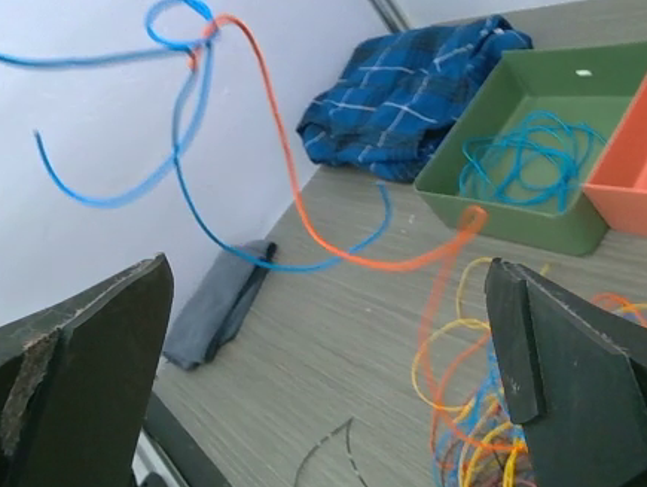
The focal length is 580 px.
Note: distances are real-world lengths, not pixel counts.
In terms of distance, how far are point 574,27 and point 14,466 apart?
2.482 feet

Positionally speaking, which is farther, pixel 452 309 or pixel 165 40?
pixel 165 40

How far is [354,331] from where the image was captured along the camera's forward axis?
0.604 m

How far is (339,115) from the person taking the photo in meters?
0.802

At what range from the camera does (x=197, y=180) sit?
0.840 meters

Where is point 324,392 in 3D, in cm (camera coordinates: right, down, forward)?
(0.2, 14.4, 57.7)

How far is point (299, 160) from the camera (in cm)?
91.8

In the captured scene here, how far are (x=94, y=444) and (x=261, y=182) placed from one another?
2.622 ft

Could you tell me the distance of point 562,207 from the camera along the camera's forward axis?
525 mm

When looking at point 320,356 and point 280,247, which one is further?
point 280,247

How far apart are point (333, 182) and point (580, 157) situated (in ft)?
1.151

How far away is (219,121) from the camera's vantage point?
2.753ft

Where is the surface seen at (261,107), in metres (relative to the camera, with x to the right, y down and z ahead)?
(-0.094, -0.205, 0.870)

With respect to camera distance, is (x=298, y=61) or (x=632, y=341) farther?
(x=298, y=61)

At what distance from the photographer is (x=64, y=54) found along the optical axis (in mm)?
712

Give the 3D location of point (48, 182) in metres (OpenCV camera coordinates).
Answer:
(-0.345, -0.077, 0.733)

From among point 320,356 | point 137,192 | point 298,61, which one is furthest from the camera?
point 298,61

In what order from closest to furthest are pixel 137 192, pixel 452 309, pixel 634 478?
pixel 634 478 → pixel 452 309 → pixel 137 192

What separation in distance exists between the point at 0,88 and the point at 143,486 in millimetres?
484

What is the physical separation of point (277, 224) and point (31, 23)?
398mm

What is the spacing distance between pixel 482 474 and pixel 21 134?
63.1 centimetres

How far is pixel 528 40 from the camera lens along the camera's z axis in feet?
2.119

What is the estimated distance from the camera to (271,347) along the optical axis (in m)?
0.671
